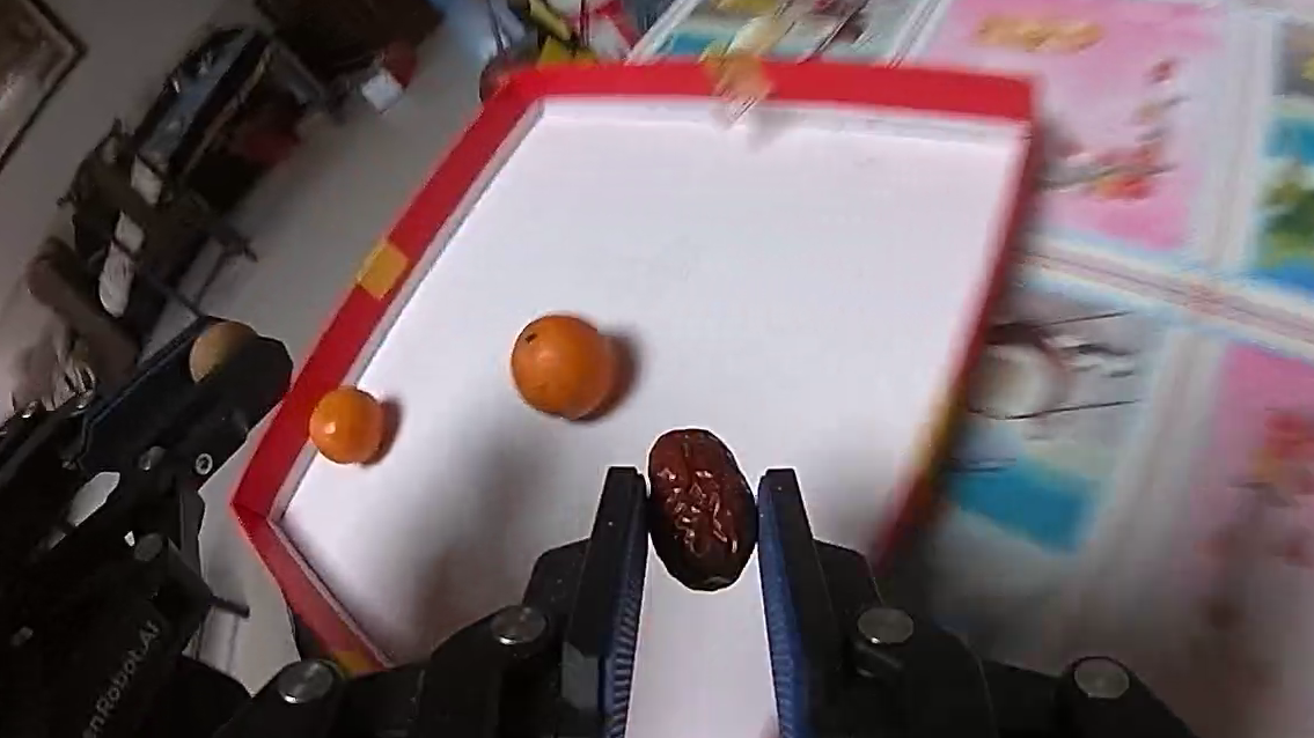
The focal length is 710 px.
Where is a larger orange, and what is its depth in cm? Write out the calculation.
Location: (565, 368)
Edges: (511, 361), (618, 372)
Apparent span = √((618 − 511)² + (372 − 361)²) = 108 px
Actual span ≈ 3.3 cm
Distance from the camera = focal length × actual span / apparent span = 710 × 3.3 / 108 = 21.7 cm
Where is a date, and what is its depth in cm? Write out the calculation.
Location: (700, 507)
Edges: (699, 428), (706, 593)
Apparent span = √((706 − 699)² + (593 − 428)²) = 165 px
Actual span ≈ 2.8 cm
Distance from the camera = focal length × actual span / apparent span = 710 × 2.8 / 165 = 12.0 cm
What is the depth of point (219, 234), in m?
2.842
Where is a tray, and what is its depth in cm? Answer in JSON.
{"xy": [386, 270], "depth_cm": 31.1}
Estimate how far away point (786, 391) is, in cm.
20.4
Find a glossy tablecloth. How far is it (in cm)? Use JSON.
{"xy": [1289, 449], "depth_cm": 12.7}
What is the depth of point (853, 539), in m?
0.169
